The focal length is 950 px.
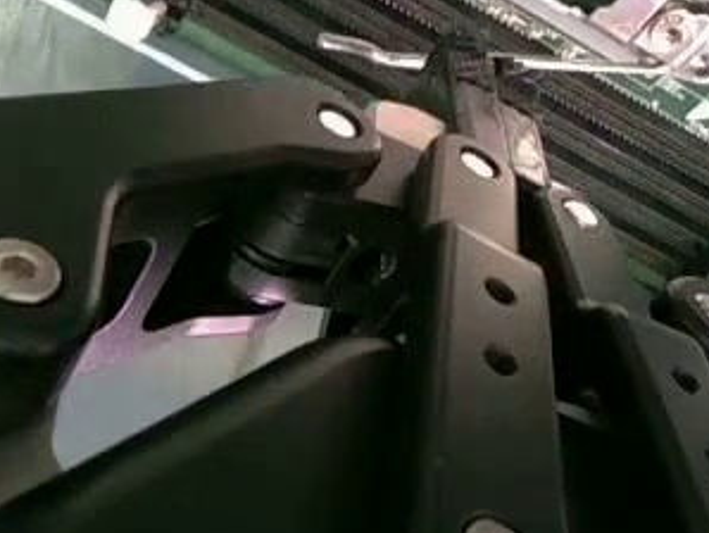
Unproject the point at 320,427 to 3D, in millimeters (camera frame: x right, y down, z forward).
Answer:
(-3, 13, 78)

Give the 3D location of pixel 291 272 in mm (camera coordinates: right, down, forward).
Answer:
(-7, 1, 111)

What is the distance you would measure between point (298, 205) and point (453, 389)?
3.7cm

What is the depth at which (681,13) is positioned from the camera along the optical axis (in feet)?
0.56

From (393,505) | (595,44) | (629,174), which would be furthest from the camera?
(629,174)

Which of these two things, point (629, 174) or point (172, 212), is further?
point (629, 174)

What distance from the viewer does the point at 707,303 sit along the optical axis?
0.393 feet

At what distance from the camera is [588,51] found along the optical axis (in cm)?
19.1

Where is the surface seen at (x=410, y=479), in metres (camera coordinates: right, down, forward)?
(0.004, 0.015, 0.068)

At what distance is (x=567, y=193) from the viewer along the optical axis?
0.13 meters

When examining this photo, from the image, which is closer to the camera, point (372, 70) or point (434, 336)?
point (434, 336)

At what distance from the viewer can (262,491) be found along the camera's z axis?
70 millimetres

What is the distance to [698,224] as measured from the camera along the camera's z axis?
0.22 meters

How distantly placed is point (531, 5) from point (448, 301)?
4.58 inches

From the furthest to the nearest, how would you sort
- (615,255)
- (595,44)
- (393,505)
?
(595,44) → (615,255) → (393,505)

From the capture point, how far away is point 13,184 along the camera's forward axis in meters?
0.08

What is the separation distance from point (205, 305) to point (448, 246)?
0.03 meters

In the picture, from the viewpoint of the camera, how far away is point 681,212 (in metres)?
0.21

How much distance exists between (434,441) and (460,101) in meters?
0.08

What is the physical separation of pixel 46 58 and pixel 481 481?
16.0 centimetres

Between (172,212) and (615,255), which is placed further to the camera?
(615,255)

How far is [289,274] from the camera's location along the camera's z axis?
11.0 centimetres

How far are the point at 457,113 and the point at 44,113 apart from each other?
0.06 m
